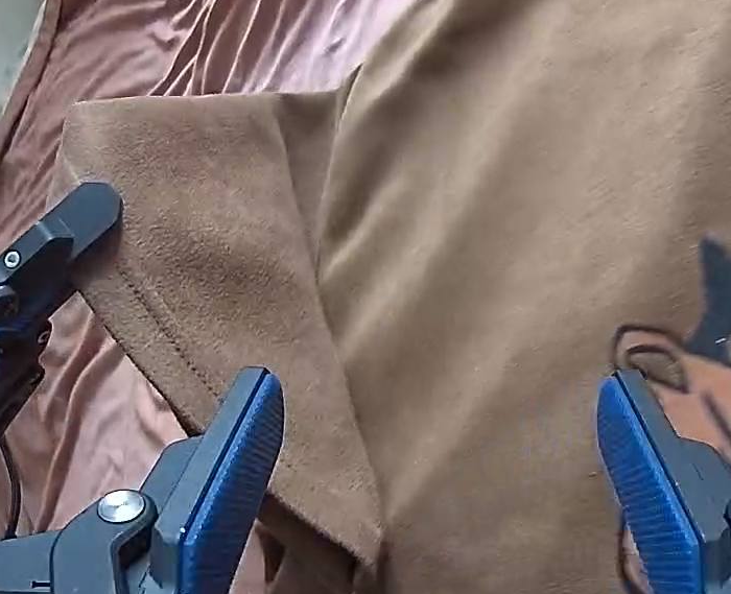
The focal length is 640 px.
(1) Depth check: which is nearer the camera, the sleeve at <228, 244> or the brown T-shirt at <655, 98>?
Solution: The brown T-shirt is nearer the lens.
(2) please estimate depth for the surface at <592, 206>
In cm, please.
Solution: That's 15.5 centimeters.
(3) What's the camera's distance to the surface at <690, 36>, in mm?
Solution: I'd say 141 millimeters.
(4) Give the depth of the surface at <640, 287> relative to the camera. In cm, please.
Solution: The depth is 14.1 centimeters.
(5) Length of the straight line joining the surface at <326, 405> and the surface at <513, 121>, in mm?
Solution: Estimated: 97 millimeters.
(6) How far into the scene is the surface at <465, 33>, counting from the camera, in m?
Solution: Around 0.199 meters.
